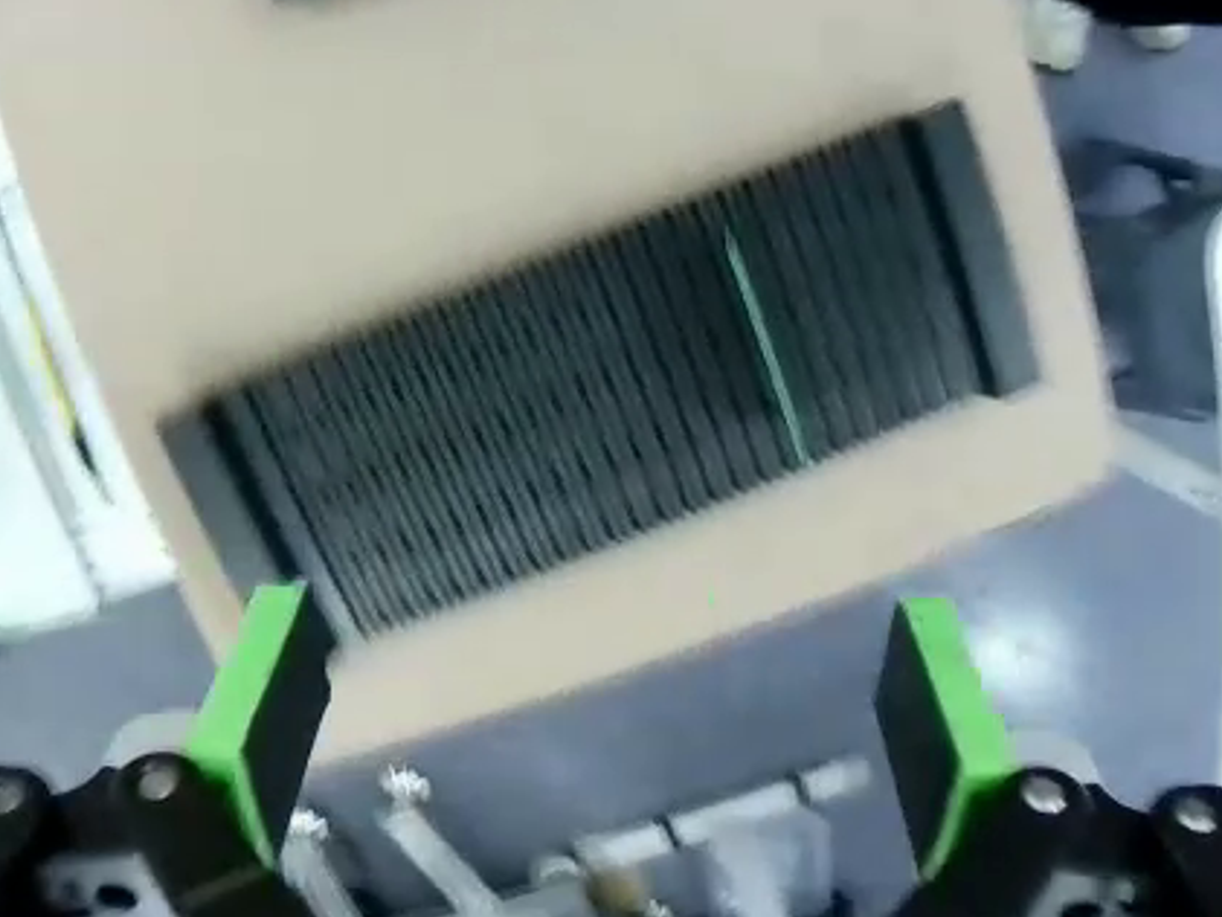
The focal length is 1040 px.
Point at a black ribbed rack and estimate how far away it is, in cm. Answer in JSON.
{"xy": [608, 390], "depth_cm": 58.1}
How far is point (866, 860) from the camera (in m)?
1.74
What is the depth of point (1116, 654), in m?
1.71
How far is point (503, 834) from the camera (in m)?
1.64
